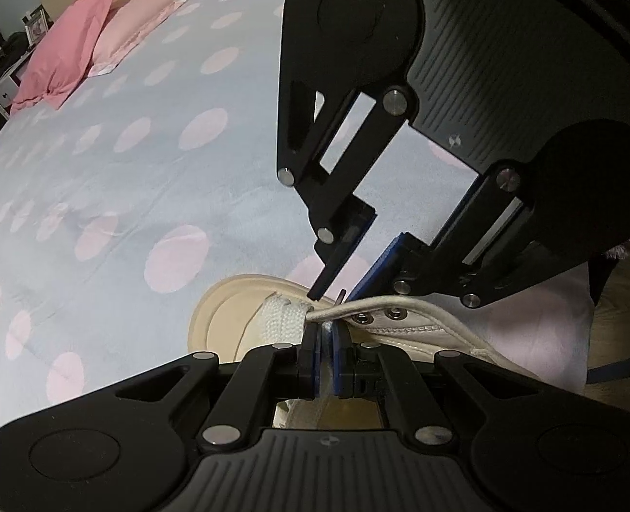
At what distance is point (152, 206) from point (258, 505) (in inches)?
14.70

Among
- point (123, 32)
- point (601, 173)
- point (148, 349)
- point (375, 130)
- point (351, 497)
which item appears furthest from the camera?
point (123, 32)

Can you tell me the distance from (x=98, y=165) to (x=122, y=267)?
23.3cm

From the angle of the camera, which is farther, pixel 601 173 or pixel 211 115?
pixel 211 115

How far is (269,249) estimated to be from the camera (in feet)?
0.946

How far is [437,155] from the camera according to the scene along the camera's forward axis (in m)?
0.289

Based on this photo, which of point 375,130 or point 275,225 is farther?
point 275,225

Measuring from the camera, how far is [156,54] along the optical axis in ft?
2.058

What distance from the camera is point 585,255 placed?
0.092 m

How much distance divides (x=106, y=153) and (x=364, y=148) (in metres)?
0.503

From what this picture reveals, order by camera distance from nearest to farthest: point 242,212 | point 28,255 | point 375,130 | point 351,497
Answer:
point 351,497, point 375,130, point 242,212, point 28,255

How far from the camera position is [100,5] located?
71.5 cm

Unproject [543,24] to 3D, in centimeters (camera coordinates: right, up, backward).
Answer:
(5.3, 5.3, -5.8)

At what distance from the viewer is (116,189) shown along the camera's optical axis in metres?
0.405

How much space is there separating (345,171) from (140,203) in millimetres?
330

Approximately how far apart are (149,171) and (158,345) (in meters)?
0.229

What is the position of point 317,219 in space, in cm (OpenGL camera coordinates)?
(0.1, 1.4, -13.9)

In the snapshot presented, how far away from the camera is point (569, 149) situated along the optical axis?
3.02 inches

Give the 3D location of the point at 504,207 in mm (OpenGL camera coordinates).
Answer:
(58, 15, -99)

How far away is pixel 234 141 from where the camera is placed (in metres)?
0.374

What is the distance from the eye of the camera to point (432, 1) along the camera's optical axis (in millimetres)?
70

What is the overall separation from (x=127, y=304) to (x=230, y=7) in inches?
26.90

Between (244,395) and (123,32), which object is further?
(123,32)
